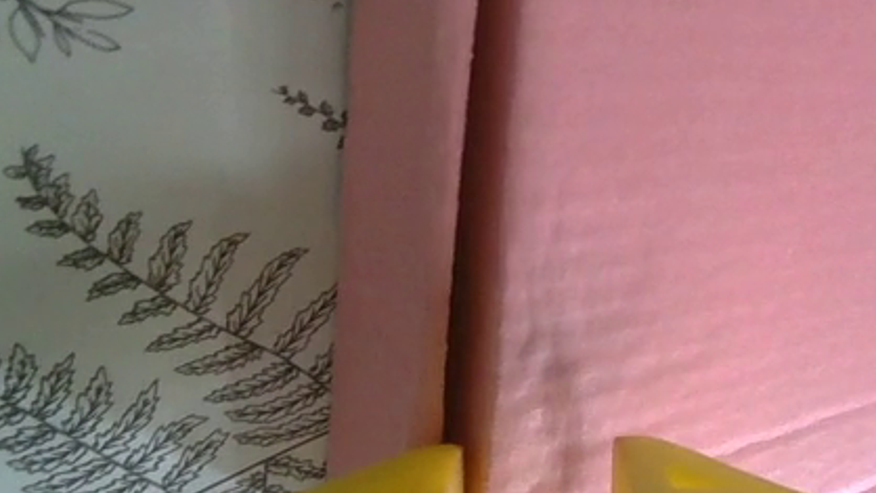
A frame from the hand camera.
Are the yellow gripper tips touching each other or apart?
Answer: They are apart, with a gap between them.
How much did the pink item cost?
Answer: I can't tell its price from the photo.
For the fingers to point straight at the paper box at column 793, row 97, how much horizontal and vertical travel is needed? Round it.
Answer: Approximately 0.04 m right and 0.03 m up.
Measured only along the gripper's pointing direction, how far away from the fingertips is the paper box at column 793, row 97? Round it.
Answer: 0.04 m more.
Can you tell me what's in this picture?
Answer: A pink, cardboard-like object with a raised edge lies on a white surface printed with dark fern-like leaves, with two yellow gripper tips at the bottom.
